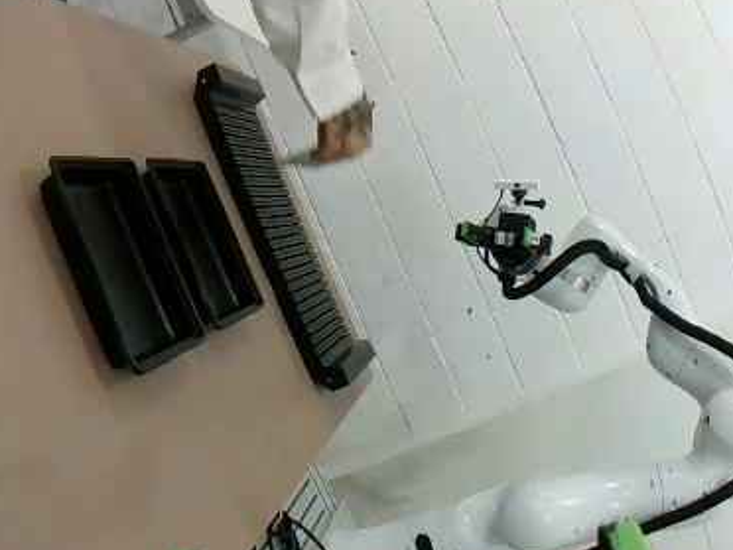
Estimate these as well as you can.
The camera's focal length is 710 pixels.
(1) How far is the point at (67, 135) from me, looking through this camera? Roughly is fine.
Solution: Close to 0.6 metres.
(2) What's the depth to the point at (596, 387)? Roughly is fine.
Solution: Around 2.0 metres.
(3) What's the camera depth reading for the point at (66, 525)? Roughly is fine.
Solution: Its depth is about 0.4 metres.
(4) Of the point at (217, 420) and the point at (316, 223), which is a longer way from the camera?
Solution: That's the point at (316, 223).
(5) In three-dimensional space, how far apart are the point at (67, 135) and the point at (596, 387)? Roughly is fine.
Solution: approx 1.8 metres
